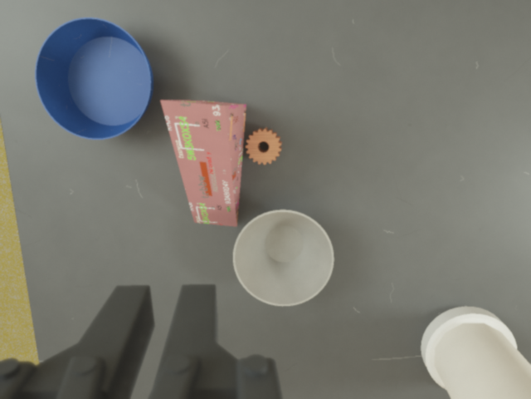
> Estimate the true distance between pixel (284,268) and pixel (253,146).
128 mm
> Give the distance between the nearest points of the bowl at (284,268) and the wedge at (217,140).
22 mm
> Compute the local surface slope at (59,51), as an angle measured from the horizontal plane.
75°
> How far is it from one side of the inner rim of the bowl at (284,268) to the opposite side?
89 mm
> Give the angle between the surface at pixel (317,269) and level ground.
62°
